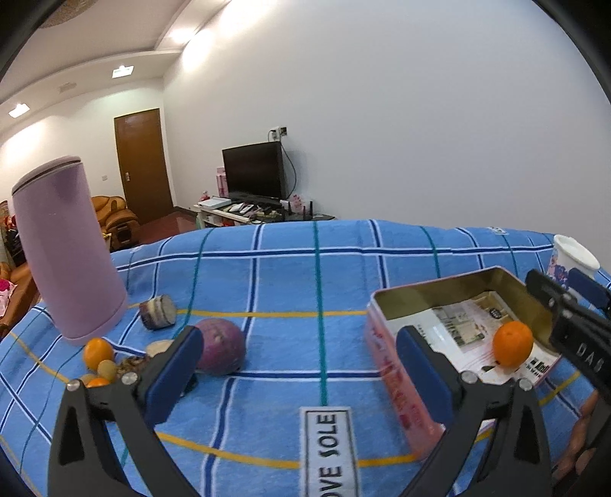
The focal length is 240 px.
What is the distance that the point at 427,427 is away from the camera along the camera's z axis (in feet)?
0.32

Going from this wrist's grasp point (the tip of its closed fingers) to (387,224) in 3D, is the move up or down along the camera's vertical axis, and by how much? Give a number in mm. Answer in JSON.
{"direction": "up", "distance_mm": 85}

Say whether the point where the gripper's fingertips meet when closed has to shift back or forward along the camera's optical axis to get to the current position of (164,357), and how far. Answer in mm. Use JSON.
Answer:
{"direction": "back", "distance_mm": 54}

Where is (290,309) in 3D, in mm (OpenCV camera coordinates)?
(-9, 52, 255)

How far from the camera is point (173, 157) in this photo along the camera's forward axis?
330.4 cm

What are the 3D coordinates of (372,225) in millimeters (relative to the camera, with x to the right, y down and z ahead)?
(98, -48, 300)

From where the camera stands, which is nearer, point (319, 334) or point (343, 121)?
point (319, 334)

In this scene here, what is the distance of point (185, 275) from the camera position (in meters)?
0.29

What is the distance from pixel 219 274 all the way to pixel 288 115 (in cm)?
163.1

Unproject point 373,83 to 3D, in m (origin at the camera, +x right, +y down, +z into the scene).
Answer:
(0.423, -1.007, 0.993)

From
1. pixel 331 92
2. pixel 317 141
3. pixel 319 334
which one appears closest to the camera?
pixel 319 334

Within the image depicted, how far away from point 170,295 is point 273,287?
0.14m

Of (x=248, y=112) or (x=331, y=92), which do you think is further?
(x=248, y=112)

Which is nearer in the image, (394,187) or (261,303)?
(261,303)

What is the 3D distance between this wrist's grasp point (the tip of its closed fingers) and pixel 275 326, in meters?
0.11

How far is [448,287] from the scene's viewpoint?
219 mm

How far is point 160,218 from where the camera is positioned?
12.118ft

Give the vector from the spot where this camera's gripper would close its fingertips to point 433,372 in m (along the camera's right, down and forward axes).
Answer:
(0.051, 0.007, -0.061)

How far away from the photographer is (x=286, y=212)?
156.5 centimetres

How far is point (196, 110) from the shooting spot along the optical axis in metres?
2.32

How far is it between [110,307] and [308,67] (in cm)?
171.8

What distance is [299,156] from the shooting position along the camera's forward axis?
1.58m

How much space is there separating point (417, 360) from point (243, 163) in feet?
6.65

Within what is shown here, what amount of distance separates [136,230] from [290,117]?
97.61 inches

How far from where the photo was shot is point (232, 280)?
11.02 inches

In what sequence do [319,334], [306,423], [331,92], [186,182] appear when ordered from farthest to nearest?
[186,182], [331,92], [319,334], [306,423]

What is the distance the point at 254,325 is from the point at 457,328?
0.22 meters
